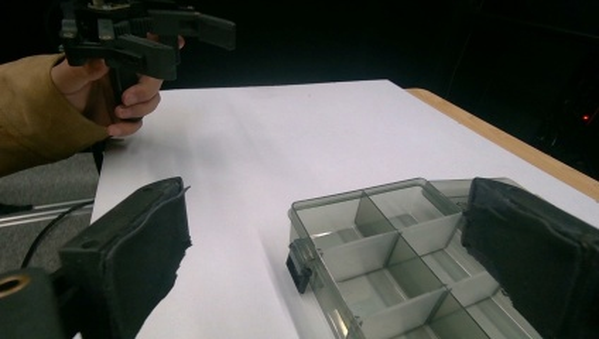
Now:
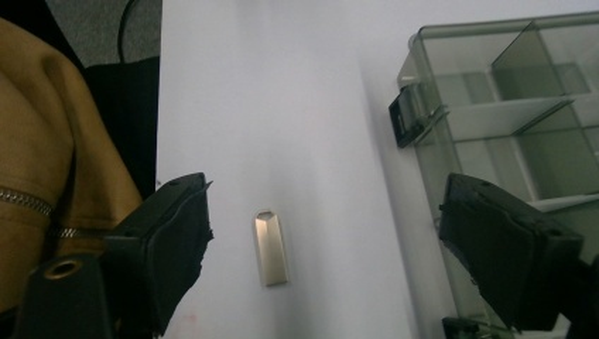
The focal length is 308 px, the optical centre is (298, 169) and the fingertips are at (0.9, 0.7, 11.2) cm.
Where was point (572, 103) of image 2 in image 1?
[402, 235]
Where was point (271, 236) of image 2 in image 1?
out of view
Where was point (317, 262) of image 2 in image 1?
out of view
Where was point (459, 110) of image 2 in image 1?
[331, 251]
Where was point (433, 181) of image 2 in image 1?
[332, 315]
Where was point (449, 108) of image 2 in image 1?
[322, 250]
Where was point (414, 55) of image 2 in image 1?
[293, 222]
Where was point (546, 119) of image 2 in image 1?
[394, 250]
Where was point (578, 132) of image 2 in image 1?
[419, 259]
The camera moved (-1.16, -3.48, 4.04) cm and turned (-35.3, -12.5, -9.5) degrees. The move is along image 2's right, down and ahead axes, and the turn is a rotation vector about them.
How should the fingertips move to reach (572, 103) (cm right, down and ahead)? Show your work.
Match in image 1: (402, 235)
Lens distortion: small
Corrected for the turn = (402, 235) rotated by (35.3, 12.5, 9.5) degrees = (496, 60)
Shift in x = 496 − 572 = -76 px
Pixels from centre = 496 − 298 = 198 px
Depth = (focal length × move right − pixels from centre × move ahead) ÷ shift = (308 × (-1.16) − 198 × 4.04) ÷ (-76) = (-357.28 − 799.92) ÷ (-76) = -1157.2 ÷ (-76) = 15.2 cm
Right of the camera = (x − centre x) × depth ÷ focal length = (572 − 298) × 15.2 ÷ 308 = 13.5 cm
Down from the camera = (y − centre y) × depth ÷ focal length = (103 − 169) × 15.2 ÷ 308 = -3.3 cm
From the fingertips = (right, down, depth) − fingertips = (13.5, -3.3, 15.2) − (0.9, 0.7, 11.2) = (12.6, -4.0, 4.0) cm
Between the fingers? no
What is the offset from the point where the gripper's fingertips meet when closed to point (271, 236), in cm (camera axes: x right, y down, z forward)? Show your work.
Match in image 1: out of view, so can't triangulate
Depth ≈ 16.3 cm
Right of the camera = (x − centre x) × depth ÷ focal length = (271 − 298) × 16.3 ÷ 308 = -1.4 cm
Down from the camera = (y − centre y) × depth ÷ focal length = (236 − 169) × 16.3 ÷ 308 = 3.5 cm
From the fingertips = (right, down, depth) − fingertips = (-1.4, 3.5, 16.3) − (0.9, 0.7, 11.2) = (-2.3, 2.8, 5.1) cm
Between the fingers? no
